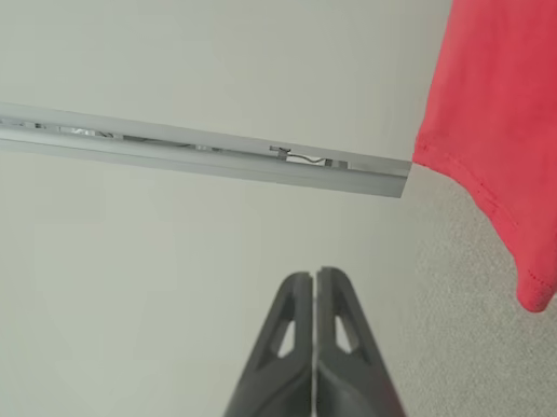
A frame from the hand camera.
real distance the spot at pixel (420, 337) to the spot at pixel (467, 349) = 7 centimeters
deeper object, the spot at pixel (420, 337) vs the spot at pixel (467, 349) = the spot at pixel (420, 337)
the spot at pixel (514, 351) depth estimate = 28 centimeters
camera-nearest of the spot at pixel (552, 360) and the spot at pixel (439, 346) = the spot at pixel (552, 360)
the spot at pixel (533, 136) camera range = 24 centimeters
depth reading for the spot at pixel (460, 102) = 30 centimeters
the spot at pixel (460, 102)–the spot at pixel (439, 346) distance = 17 centimeters
